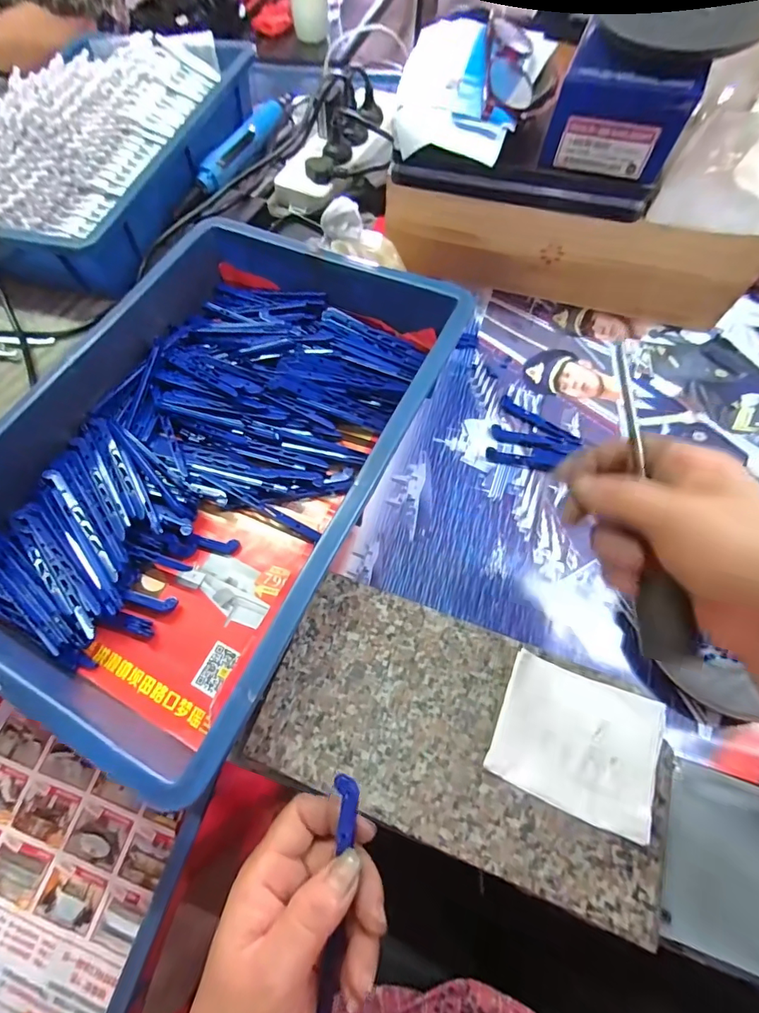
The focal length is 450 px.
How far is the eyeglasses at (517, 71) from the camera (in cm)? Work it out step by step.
Opposite edges: (493, 5), (487, 118)
Actual size: about 9.2 cm
Size in the image = sqrt((493 - 487)^2 + (118 - 5)^2) = 113 px
Distance from the camera = focal length * actual size / size in the image = 450 * 9.2 / 113 = 36.6 cm
